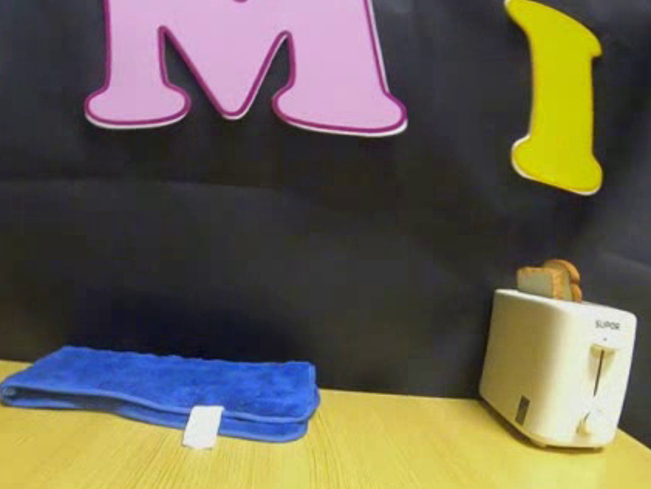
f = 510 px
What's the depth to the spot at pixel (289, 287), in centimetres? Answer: 63.6
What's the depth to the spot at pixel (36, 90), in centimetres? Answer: 53.0
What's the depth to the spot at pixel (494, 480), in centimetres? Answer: 40.9
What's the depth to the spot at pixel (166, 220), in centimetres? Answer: 59.5
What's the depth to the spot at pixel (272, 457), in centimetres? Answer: 42.0
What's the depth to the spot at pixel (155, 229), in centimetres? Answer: 59.5
